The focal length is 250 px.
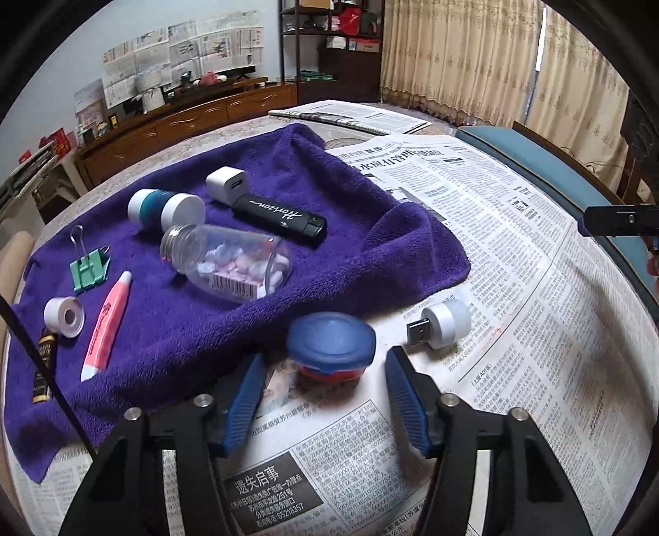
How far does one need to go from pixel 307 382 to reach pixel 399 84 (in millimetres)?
2870

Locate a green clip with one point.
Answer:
(89, 268)

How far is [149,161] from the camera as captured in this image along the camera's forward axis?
317mm

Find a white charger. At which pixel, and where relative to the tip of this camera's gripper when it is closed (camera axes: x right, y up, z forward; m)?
[227, 184], offset (-0.080, 0.118, 0.052)

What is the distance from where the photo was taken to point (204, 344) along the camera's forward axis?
0.299ft

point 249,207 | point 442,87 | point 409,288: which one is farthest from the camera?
point 442,87

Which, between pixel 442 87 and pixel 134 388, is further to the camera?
pixel 442 87

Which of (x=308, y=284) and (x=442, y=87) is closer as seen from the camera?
(x=308, y=284)

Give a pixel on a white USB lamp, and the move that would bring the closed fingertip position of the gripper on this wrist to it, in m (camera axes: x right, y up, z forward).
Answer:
(443,322), offset (0.057, 0.018, -0.018)

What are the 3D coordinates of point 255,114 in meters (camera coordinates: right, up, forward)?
(-0.559, 1.369, 1.615)

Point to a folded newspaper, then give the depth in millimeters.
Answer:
[350,116], 394 millimeters

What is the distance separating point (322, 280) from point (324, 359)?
35mm

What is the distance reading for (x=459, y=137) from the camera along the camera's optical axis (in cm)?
66.6

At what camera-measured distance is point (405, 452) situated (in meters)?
0.10

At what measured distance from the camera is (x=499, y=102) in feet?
4.11

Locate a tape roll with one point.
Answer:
[64,316]

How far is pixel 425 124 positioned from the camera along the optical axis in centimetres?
39.6

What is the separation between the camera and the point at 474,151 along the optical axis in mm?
329

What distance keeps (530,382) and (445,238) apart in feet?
0.37

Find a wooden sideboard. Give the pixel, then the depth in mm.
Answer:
(185, 120), 1337 mm

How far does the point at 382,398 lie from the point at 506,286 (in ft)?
0.42

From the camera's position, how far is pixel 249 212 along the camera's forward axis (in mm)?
178

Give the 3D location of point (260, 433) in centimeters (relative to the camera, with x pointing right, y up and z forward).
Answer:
(-3.1, -6.8, 10.1)
